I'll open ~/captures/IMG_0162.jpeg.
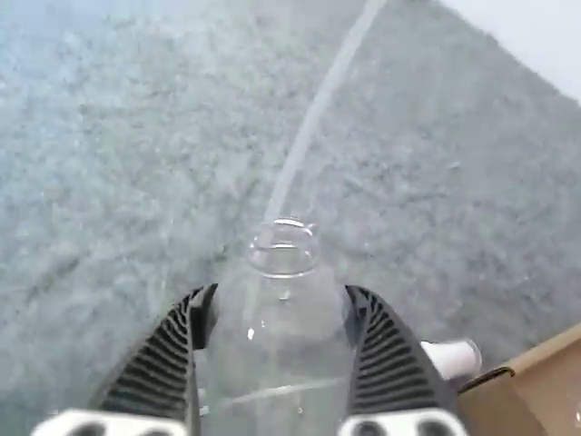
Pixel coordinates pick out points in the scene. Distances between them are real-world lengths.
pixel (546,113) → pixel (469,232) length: 19.3 cm.
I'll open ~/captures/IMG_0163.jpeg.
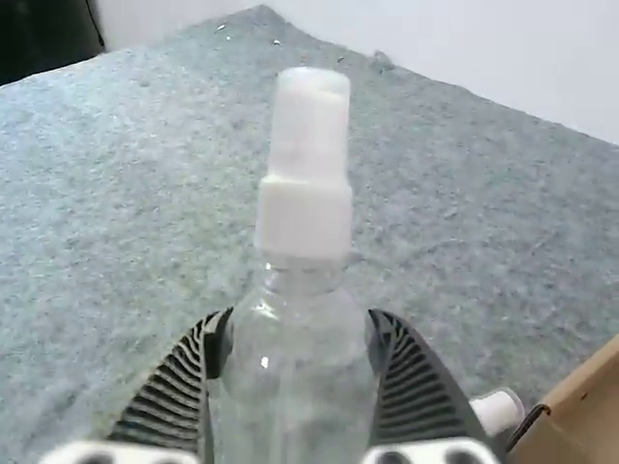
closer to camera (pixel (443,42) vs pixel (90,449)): Pixel (90,449).
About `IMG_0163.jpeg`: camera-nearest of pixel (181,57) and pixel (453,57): Pixel (453,57).
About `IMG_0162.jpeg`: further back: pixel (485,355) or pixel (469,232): Pixel (469,232).
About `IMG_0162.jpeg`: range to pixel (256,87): 36.4 cm.
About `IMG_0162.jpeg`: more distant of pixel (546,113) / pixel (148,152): Pixel (546,113).
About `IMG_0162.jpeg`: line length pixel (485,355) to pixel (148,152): 26.8 cm.
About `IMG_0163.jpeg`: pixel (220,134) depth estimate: 44.6 cm.
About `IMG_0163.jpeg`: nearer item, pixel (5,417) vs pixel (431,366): Pixel (431,366).
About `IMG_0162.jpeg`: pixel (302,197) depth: 30.5 cm.
